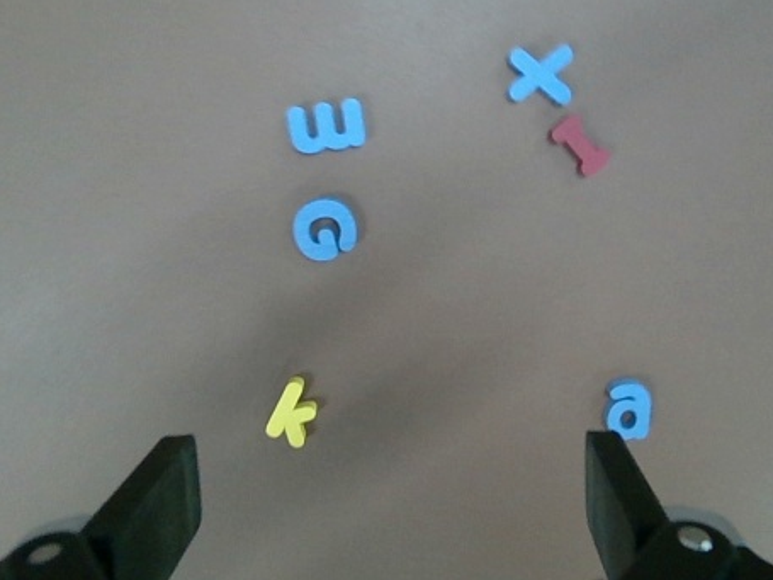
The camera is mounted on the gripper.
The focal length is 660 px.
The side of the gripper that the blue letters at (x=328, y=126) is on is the left.
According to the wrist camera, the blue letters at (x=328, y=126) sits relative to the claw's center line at 0.078m up.
